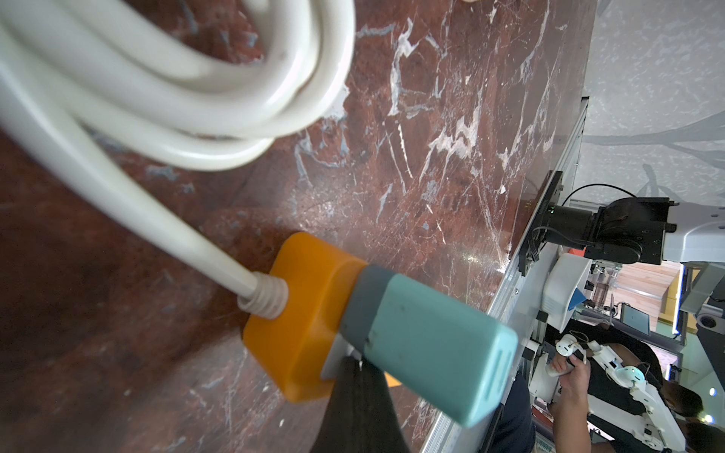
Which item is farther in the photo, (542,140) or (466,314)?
(542,140)

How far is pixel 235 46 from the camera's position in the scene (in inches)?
2.92

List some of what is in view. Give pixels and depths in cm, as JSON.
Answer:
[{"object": "teal plug", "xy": [431, 344], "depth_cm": 6.7}, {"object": "orange socket strip", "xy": [302, 306], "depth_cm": 8.3}]

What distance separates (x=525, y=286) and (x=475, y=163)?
1.353 ft

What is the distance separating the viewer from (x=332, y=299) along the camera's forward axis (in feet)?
0.271

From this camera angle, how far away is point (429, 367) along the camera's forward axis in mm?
66

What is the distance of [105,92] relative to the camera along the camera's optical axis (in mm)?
40

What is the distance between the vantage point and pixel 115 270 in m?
0.067

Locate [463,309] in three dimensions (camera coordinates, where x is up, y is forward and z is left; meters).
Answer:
(-0.021, 0.068, -0.027)

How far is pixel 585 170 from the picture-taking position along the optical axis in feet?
2.184

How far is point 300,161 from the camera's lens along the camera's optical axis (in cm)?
9.7

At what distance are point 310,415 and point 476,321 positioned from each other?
0.116 m

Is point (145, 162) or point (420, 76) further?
point (420, 76)

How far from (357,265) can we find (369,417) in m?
0.040

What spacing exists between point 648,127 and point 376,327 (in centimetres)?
78.8

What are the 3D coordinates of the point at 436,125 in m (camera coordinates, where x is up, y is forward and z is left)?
(0.059, 0.160, -0.048)

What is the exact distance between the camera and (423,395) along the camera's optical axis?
0.066 metres

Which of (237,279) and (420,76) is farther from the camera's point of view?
(420,76)
